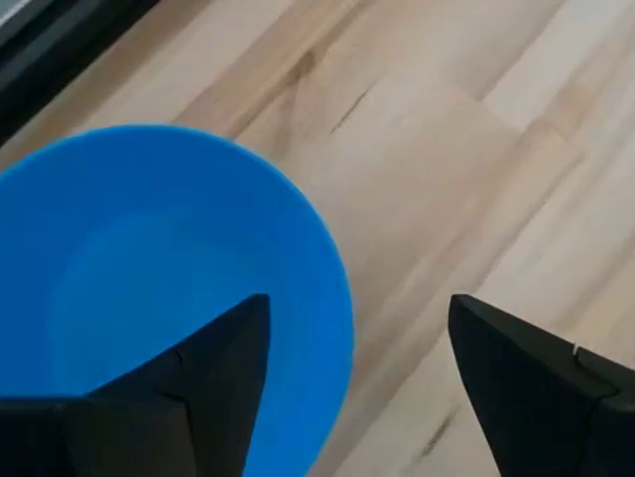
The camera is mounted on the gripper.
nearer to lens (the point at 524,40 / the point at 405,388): the point at 405,388
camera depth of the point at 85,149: 13.7 cm
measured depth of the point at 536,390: 7.0 cm
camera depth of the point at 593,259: 17.7 cm
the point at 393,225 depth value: 17.5 cm
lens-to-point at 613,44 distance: 19.5 cm
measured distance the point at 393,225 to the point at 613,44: 13.7 cm
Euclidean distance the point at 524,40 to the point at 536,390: 17.8 cm
